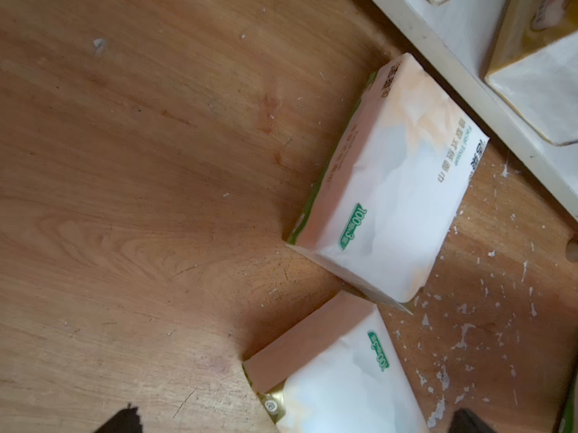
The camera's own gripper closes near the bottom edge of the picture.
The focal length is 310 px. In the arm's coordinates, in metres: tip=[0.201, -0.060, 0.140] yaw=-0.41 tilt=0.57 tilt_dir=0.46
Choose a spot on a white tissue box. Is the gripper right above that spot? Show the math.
White tissue box: pixel (327, 378)
Where the gripper would land: (220, 318)
Gap right in the picture ≈ 0.053 m
Gap up in the picture ≈ -0.025 m
Picture right, in the arm's axes = (cos(yaw), sin(yaw)) = (cos(-0.41), sin(-0.41)) = (0.917, -0.399)
Picture up, in the arm's axes = (-sin(yaw), cos(yaw)) = (0.399, 0.917)
Move = gap right × picture right + gap up × picture up = 0.053 × (0.917, -0.399) + (-0.025) × (0.399, 0.917) = (0.039, -0.044) m
Target = tip + move = (0.201, -0.060) + (0.039, -0.044) = (0.240, -0.104) m
Distance to move = √(0.039² + (-0.044)²) = 0.059 m
Lined up (within 0.02 m)? 0.059 ≥ 0.02, so no
